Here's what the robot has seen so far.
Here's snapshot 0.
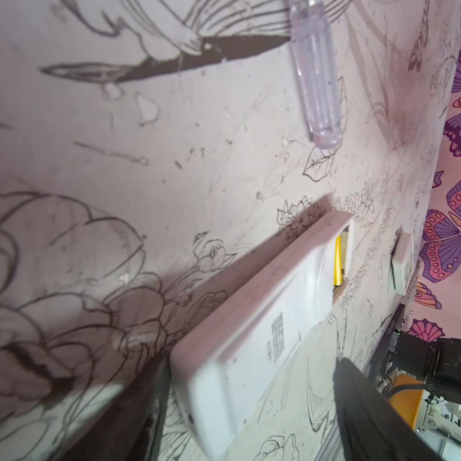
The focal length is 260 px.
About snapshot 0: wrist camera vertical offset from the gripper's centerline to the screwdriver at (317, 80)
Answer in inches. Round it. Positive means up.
+4

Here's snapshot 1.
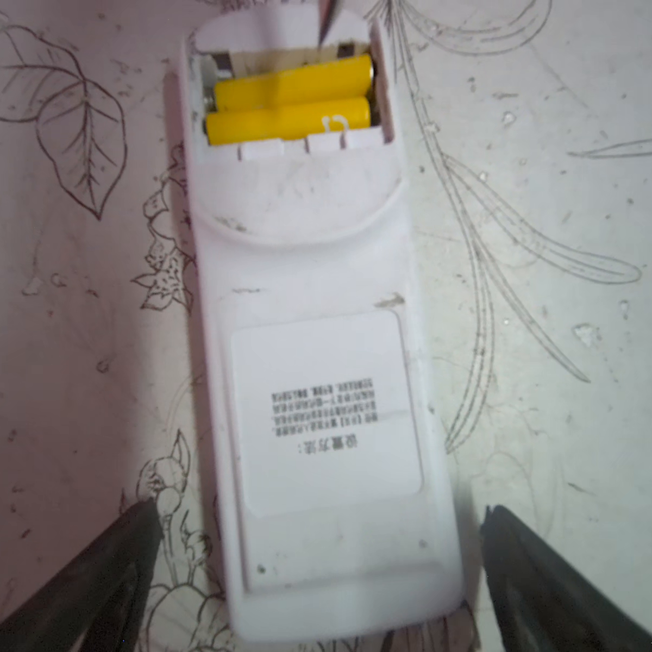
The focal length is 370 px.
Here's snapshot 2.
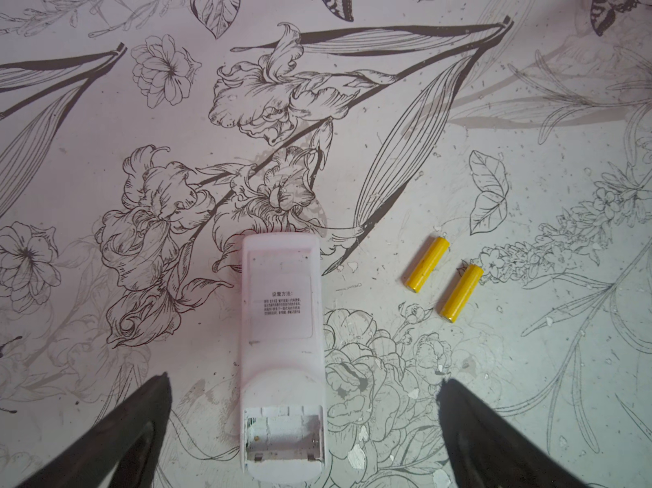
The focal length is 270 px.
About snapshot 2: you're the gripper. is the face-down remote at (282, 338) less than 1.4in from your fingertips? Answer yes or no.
no

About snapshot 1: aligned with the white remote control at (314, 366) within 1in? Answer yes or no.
no

